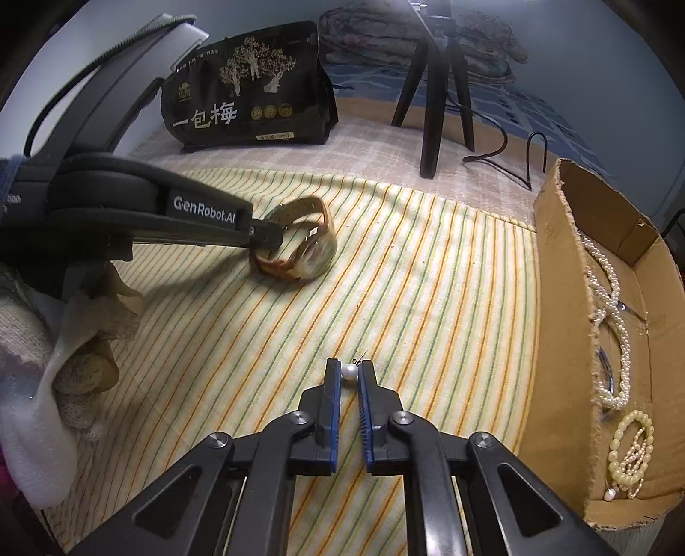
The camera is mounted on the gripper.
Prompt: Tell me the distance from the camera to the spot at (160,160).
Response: About 11.4 inches.

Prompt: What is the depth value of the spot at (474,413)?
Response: About 4.5 inches.

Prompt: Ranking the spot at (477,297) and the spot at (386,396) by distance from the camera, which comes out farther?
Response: The spot at (477,297).

